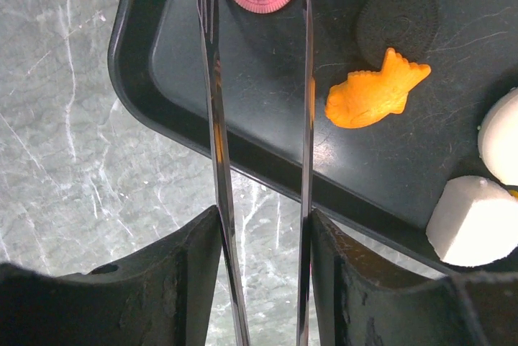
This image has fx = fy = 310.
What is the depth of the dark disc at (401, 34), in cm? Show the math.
Real span ≈ 4.4 cm
Edges: (356, 34), (435, 34)
Span in pixels = 435 − 356 = 79 px
Distance = focal length × real span / span in pixels = 310 × 4.4 / 79 = 17.3 cm
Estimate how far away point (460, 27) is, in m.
0.18
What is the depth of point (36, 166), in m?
0.25
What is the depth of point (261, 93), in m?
0.21
